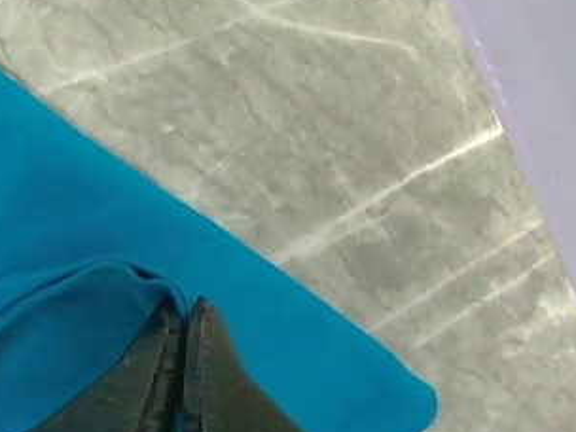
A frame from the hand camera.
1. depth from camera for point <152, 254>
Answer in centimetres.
roughly 20.0 cm
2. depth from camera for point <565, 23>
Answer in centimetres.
roughly 23.1 cm
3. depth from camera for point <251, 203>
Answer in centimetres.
roughly 22.3 cm
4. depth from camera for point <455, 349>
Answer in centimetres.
roughly 28.9 cm
